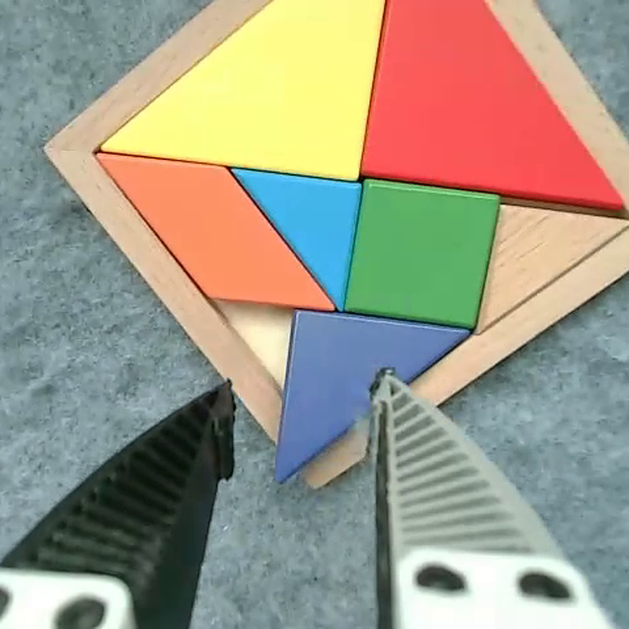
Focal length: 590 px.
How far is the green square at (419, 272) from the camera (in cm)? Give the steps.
Actual span ≈ 3.4 cm
Endpoints: (413, 320), (432, 188)
Span in the image = √((432 - 413)² + (320 - 188)²) = 133 px
Distance = focal length × actual span / span in the image = 590 × 3.4 / 133 = 15.1 cm
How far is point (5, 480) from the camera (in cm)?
18.1
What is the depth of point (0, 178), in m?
0.17
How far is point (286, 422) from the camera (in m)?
0.16
